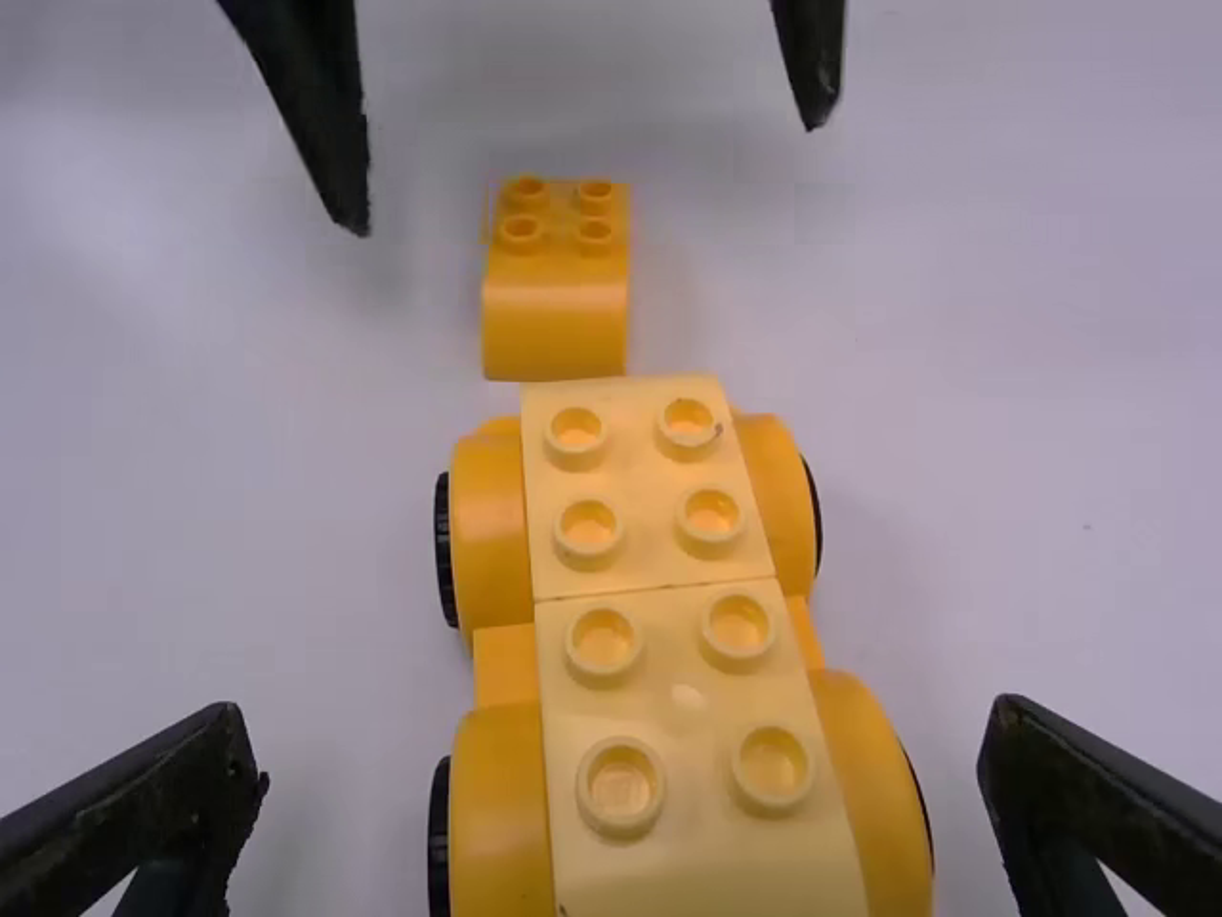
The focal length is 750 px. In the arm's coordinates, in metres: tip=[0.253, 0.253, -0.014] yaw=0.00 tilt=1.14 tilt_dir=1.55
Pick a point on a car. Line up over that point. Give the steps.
Car: pixel (659, 652)
Going straight down, the gripper lands at: (618, 742)
Gap right in the picture ≈ 0.005 m
Gap up in the picture ≈ 0.007 m
Picture right, in the arm's axes = (cos(yaw), sin(yaw)) = (cos(0.00), sin(0.00)) = (1.000, 0.000)
Picture up, in the arm's axes = (-sin(yaw), cos(yaw)) = (0.000, 1.000)
Move = gap right × picture right + gap up × picture up = 0.005 × (1.000, 0.000) + 0.007 × (0.000, 1.000) = (0.005, 0.007) m
New position = tip + move = (0.253, 0.253) + (0.005, 0.007) = (0.258, 0.260) m
Distance to move = √(0.005² + 0.007²) = 0.009 m
Already lined up (within 0.02 m)? 0.009 < 0.02, so yes
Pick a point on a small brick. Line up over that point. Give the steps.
Small brick: pixel (556, 287)
Going straight down, the gripper lands at: (618, 742)
Gap right in the picture ≈ -0.012 m
Gap up in the picture ≈ 0.097 m
Picture right, in the arm's axes = (cos(yaw), sin(yaw)) = (cos(0.00), sin(0.00)) = (1.000, 0.000)
Picture up, in the arm's axes = (-sin(yaw), cos(yaw)) = (0.000, 1.000)
Move = gap right × picture right + gap up × picture up = -0.012 × (1.000, 0.000) + 0.097 × (0.000, 1.000) = (-0.012, 0.097) m
New position = tip + move = (0.253, 0.253) + (-0.012, 0.097) = (0.241, 0.350) m
Distance to move = √((-0.012)² + 0.097²) = 0.098 m
Already lined up (within 0.02 m)? 0.098 ≥ 0.02, so no
